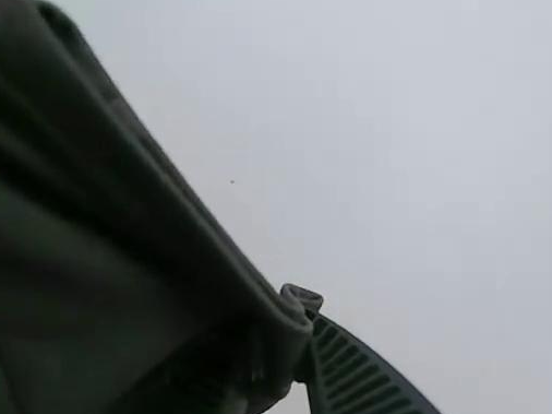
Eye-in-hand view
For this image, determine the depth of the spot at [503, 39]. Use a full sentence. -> Judging by eye, the spot at [503, 39] is 269mm from the camera.
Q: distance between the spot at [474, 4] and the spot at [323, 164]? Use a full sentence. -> The vector from the spot at [474, 4] to the spot at [323, 164] has a length of 120mm.
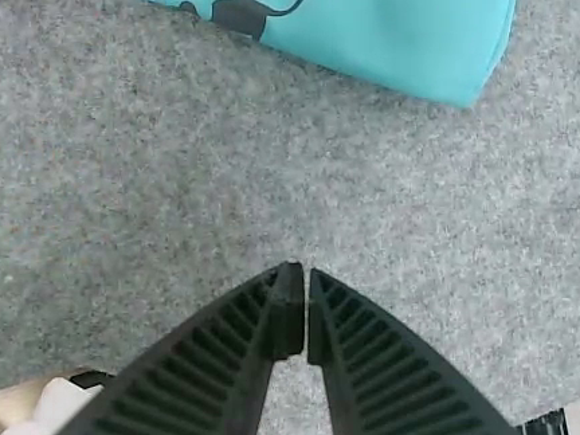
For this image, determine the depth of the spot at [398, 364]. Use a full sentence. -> Judging by eye, the spot at [398, 364] is 100mm from the camera.
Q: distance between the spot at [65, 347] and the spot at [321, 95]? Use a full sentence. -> The vector from the spot at [65, 347] to the spot at [321, 95] has a length of 146mm.
